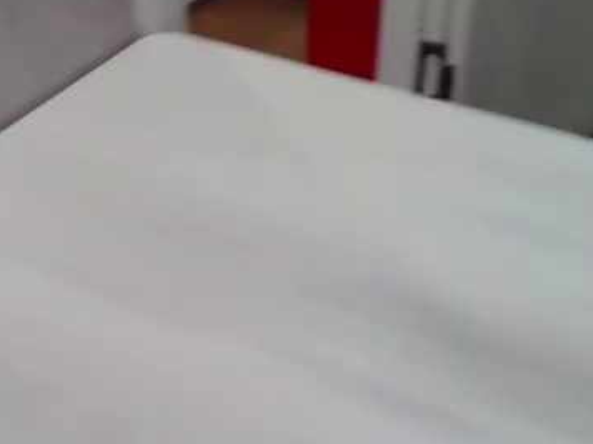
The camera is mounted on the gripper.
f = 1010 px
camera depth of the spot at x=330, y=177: 747 mm
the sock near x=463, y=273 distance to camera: no sock in view
